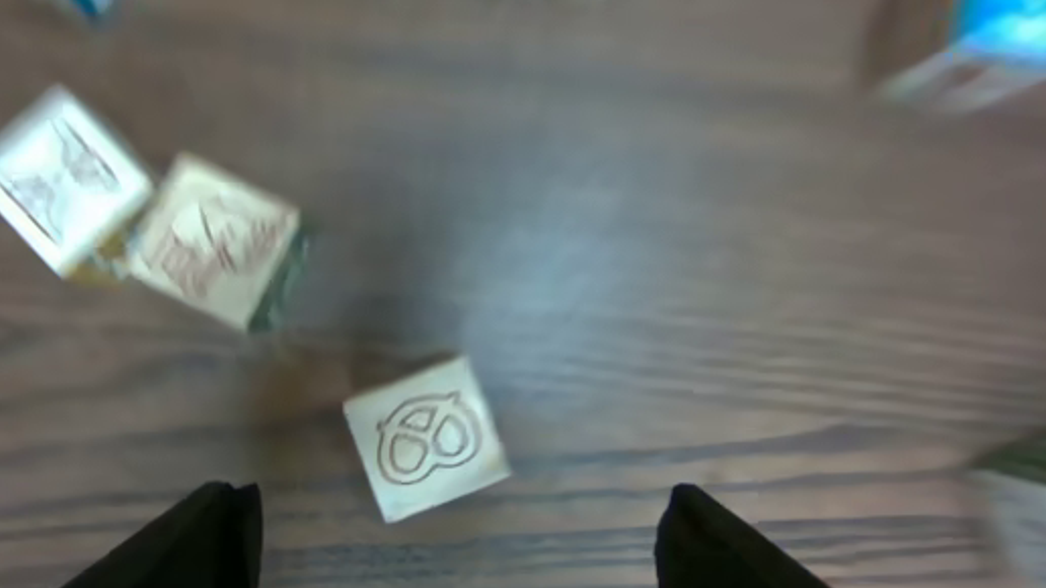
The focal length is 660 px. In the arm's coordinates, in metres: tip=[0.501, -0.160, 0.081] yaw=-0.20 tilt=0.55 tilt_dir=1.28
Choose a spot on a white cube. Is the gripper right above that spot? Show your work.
White cube: at (422, 428)
Where the gripper would land: (418, 464)
Error right in the picture ≈ 0.001 m
Error up in the picture ≈ 0.008 m
Picture right, in the arm's axes = (cos(yaw), sin(yaw)) = (cos(-0.20), sin(-0.20)) = (0.980, -0.199)
Picture up, in the arm's axes = (-sin(yaw), cos(yaw)) = (0.199, 0.980)
Move = error right × picture right + error up × picture up = 0.001 × (0.980, -0.199) + 0.008 × (0.199, 0.980) = (0.003, 0.008) m
Goal = tip + move = (0.501, -0.160) + (0.003, 0.008) = (0.504, -0.152) m
Distance to move = √(0.003² + 0.008²) = 0.009 m
Lined up (within 0.02 m)? 0.009 < 0.02, so yes
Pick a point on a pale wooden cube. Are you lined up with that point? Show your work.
Pale wooden cube: at (57, 175)
Where the gripper would land: (418, 464)
Error right in the picture ≈ -0.081 m
Error up in the picture ≈ 0.064 m
Picture right, in the arm's axes = (cos(yaw), sin(yaw)) = (cos(-0.20), sin(-0.20)) = (0.980, -0.199)
Picture up, in the arm's axes = (-sin(yaw), cos(yaw)) = (0.199, 0.980)
Move = error right × picture right + error up × picture up = -0.081 × (0.980, -0.199) + 0.064 × (0.199, 0.980) = (-0.067, 0.079) m
Goal = tip + move = (0.501, -0.160) + (-0.067, 0.079) = (0.434, -0.081) m
Distance to move = √((-0.067)² + 0.079²) = 0.104 m
Lined up (within 0.02 m)? 0.104 ≥ 0.02, so no
